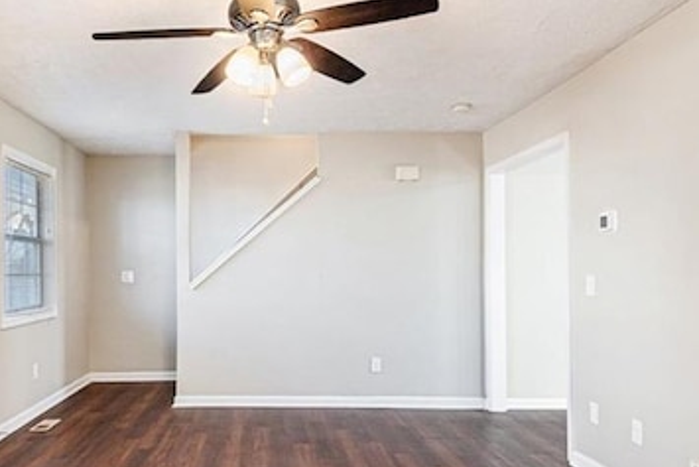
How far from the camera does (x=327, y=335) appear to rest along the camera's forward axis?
4717 millimetres

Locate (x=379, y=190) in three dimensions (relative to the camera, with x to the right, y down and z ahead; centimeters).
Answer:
(22, -37, 491)

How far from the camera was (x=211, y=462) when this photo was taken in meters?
3.10

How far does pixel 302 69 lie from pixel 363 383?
3.22m

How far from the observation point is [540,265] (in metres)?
4.95

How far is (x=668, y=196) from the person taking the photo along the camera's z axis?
9.21ft

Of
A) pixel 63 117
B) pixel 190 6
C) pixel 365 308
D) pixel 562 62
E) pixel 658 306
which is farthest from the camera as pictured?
pixel 365 308

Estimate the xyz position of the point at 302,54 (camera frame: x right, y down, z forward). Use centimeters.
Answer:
(-22, -74, 224)

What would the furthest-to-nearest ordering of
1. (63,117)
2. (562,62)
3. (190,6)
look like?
(63,117) > (562,62) > (190,6)

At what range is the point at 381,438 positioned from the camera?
381 cm

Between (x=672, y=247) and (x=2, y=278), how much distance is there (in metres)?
4.15

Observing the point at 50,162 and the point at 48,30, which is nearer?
the point at 48,30

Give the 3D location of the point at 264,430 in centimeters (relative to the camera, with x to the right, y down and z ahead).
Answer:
(-67, 154, 383)

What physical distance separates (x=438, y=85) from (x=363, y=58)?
75 cm

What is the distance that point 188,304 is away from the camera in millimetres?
4520

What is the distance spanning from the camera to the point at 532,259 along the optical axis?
16.2ft

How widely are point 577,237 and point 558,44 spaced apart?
3.84ft

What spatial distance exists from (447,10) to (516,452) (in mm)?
2815

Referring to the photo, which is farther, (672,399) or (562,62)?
(562,62)

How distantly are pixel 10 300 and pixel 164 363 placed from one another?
201cm

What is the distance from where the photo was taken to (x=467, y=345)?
4.86 metres

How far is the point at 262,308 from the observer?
4.65 metres

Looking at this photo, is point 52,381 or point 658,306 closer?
point 658,306
